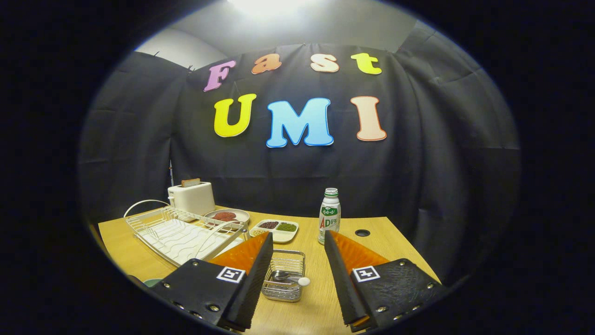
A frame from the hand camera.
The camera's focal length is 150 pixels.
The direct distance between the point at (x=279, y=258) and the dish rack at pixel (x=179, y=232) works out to 37.1 centimeters.
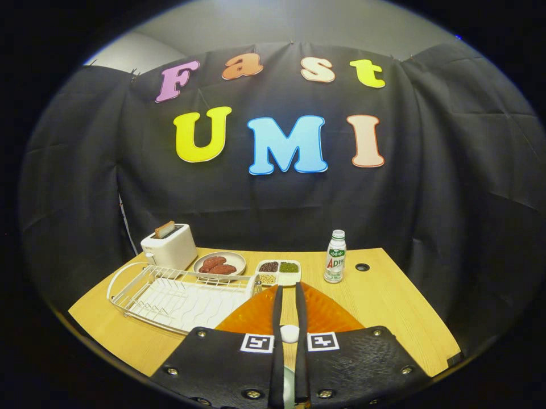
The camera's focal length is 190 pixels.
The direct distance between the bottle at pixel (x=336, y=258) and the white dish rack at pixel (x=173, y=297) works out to 51.2 centimeters.
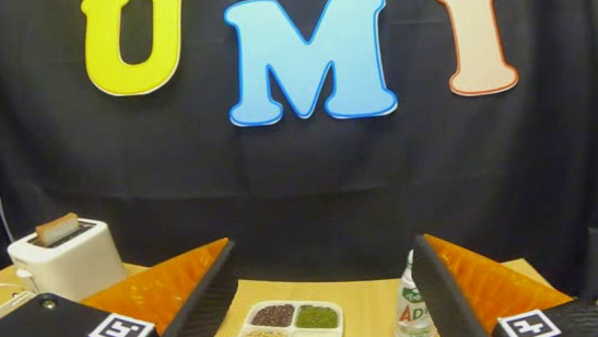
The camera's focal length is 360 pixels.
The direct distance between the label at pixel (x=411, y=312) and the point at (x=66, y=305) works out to 42.7 centimeters.
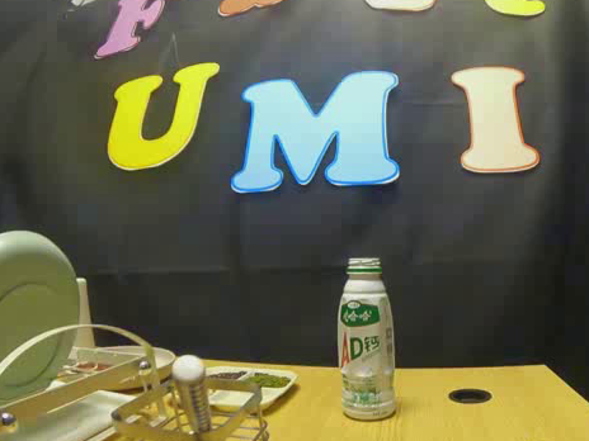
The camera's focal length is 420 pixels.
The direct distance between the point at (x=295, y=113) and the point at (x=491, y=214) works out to 46.5 centimeters.
